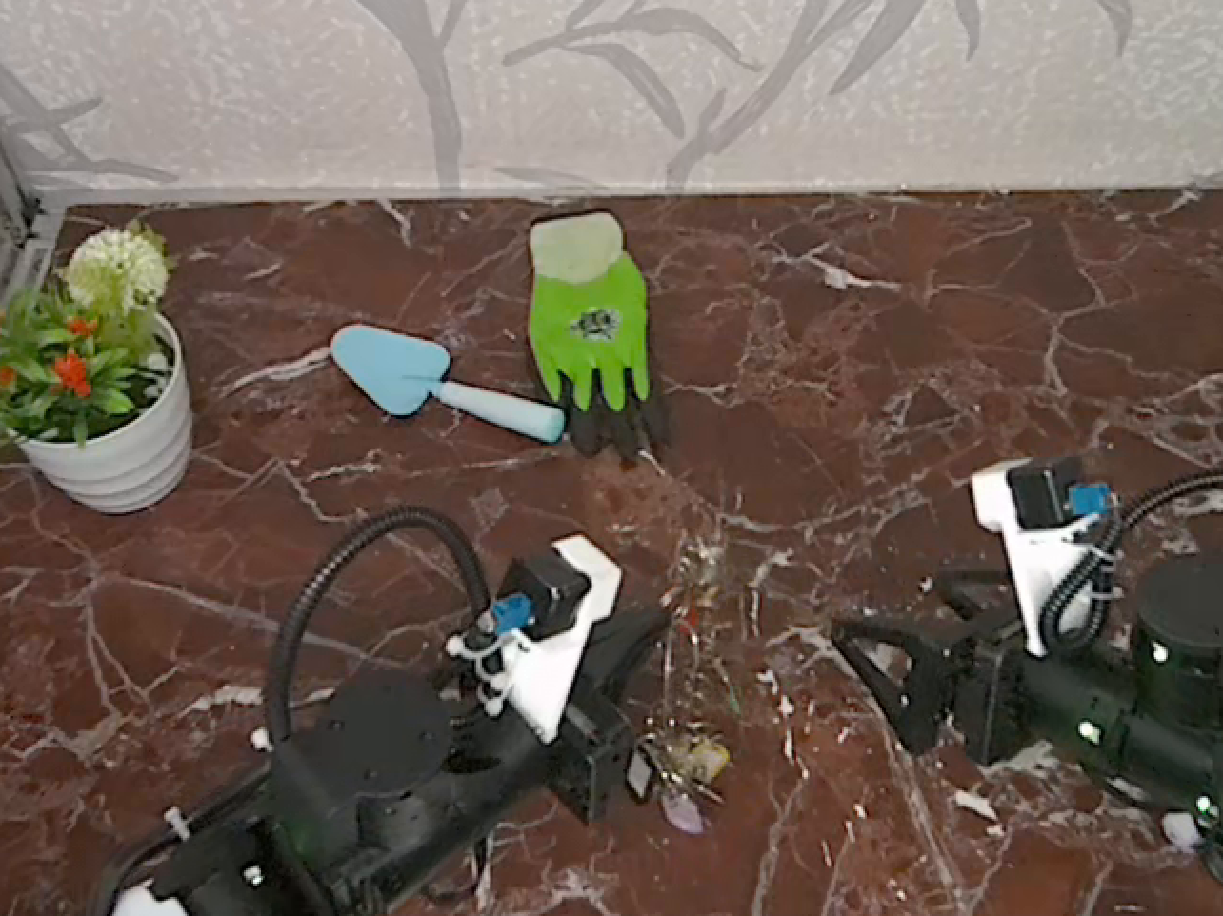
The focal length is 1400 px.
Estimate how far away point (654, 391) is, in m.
1.075
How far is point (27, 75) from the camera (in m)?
1.166
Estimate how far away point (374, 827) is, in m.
0.578
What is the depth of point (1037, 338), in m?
1.139
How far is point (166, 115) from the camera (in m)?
1.202
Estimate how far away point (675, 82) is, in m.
1.186
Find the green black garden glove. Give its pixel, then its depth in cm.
(589, 294), 115.3 cm
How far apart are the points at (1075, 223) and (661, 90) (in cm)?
37.8
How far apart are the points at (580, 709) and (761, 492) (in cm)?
41.1
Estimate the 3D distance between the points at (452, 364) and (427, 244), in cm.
13.9
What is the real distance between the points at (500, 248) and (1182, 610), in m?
0.718
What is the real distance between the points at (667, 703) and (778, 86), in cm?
60.6
